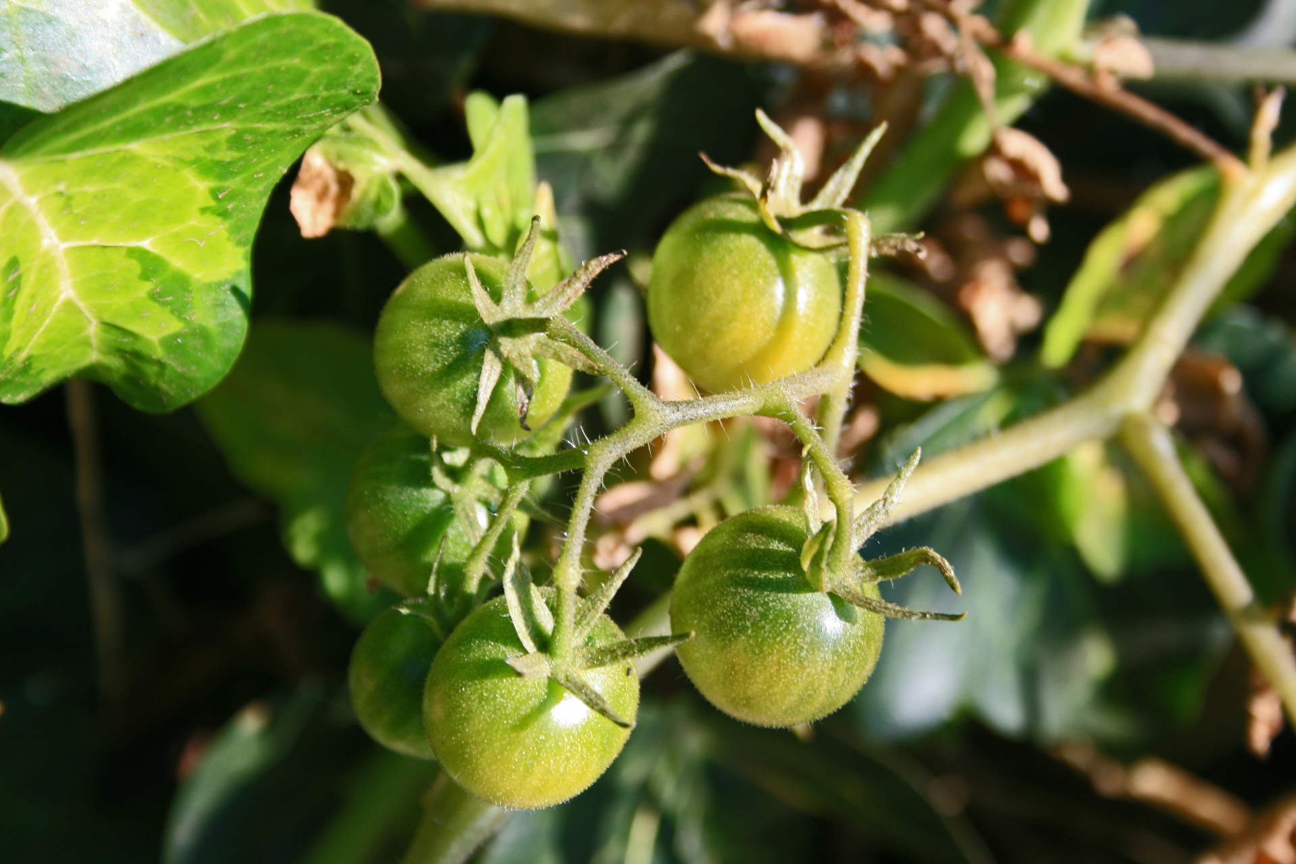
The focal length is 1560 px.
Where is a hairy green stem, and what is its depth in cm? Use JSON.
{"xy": [846, 332], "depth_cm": 18.6}
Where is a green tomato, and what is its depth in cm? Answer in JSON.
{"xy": [769, 624], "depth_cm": 16.9}
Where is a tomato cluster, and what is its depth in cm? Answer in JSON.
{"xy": [550, 642], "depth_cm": 16.8}
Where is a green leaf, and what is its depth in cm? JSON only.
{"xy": [304, 441], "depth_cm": 25.8}
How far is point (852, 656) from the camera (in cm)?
17.1
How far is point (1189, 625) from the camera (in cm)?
29.9
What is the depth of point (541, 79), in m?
0.281
